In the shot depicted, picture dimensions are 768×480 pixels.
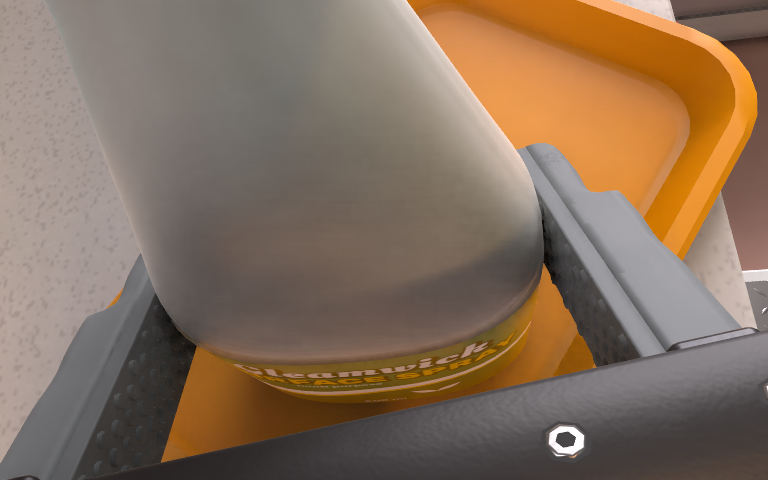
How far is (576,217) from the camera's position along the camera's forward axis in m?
0.112

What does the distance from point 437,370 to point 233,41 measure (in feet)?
0.310

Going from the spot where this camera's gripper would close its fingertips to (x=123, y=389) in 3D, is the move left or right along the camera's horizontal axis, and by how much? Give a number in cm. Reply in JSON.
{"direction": "left", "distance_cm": 3.8}

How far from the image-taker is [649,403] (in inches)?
2.33

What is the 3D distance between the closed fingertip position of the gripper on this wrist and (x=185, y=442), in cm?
8.6

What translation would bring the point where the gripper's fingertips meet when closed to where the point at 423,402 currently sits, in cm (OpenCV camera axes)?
(1.9, 5.0, 2.1)

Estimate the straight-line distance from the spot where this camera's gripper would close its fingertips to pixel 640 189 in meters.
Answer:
0.094

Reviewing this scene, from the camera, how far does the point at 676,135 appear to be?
0.193 m

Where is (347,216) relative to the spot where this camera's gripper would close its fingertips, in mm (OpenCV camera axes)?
(3, 1, -75)

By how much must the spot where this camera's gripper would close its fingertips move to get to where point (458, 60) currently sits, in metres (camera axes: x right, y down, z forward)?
(0.034, -0.061, 0.065)

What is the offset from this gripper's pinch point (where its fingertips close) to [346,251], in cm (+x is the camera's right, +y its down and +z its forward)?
(0.2, 0.5, -6.6)

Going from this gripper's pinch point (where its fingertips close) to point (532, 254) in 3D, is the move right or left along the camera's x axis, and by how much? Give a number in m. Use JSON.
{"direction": "right", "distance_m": 0.035}

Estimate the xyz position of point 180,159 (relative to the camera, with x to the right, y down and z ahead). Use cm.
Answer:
(-2.2, -0.9, 6.5)

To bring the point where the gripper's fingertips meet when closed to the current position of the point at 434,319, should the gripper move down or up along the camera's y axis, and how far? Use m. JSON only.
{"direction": "down", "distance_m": 0.018}

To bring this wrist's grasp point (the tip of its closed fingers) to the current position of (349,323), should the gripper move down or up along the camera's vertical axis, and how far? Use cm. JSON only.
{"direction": "down", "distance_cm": 1.8}

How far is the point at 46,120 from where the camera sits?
0.792ft

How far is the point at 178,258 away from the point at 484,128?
1.98 inches

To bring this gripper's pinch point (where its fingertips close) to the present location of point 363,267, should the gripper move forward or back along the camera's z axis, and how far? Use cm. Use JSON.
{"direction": "back", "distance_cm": 6.2}

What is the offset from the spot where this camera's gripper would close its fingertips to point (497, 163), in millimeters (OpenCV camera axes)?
(25, -8, -56)
